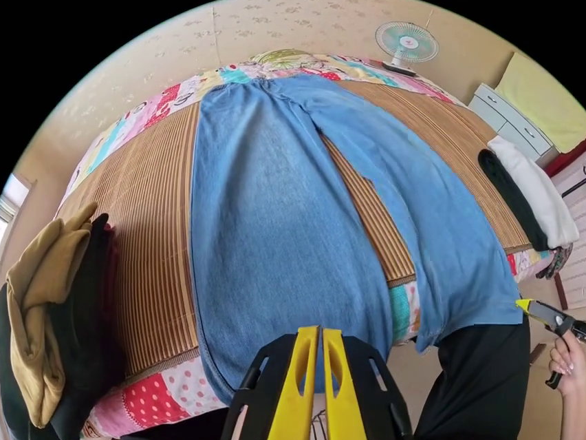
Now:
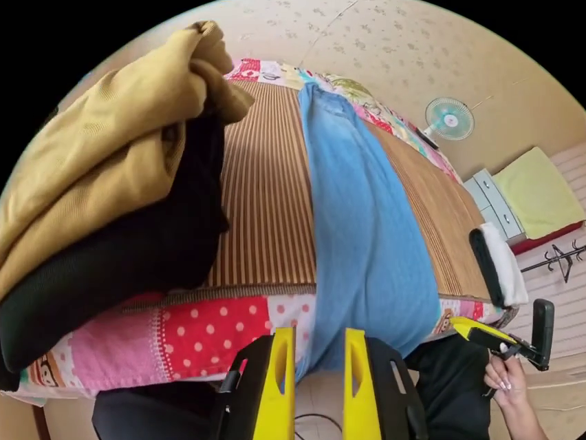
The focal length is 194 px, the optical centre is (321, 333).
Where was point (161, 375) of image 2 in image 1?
[138, 427]
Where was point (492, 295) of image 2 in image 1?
[532, 237]
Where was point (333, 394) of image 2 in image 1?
hidden
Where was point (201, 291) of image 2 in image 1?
[131, 377]
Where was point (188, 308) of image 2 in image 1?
[130, 389]
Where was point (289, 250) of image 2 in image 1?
[168, 322]
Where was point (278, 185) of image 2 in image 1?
[158, 250]
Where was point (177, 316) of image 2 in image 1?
[128, 394]
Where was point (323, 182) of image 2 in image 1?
[196, 215]
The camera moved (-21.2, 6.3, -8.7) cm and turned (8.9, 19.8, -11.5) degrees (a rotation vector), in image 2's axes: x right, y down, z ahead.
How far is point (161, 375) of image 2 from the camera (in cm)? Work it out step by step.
In image 1: (138, 427)
Lens distortion: too large to triangulate
Depth by eye ≈ 15.4 cm
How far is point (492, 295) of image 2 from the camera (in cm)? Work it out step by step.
In image 1: (532, 237)
Lens distortion: too large to triangulate
Depth by eye ≈ 58.3 cm
